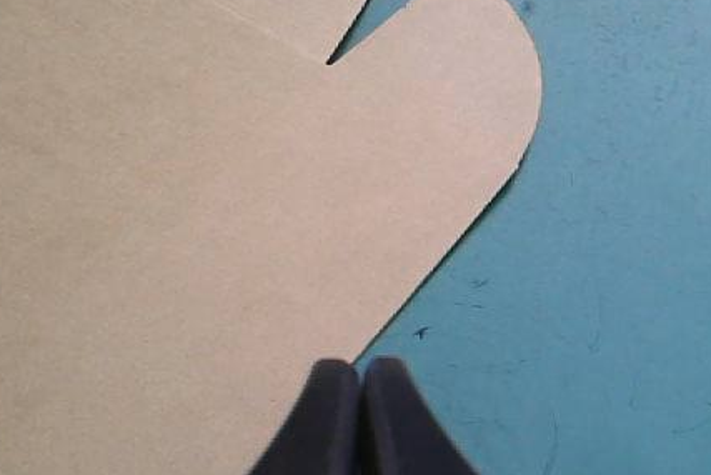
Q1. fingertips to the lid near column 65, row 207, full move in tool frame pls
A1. Left: 0.110 meters; down: 0.042 meters; forward: 0.194 meters

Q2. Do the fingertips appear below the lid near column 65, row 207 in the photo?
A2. Yes

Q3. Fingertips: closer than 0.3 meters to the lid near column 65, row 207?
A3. Yes

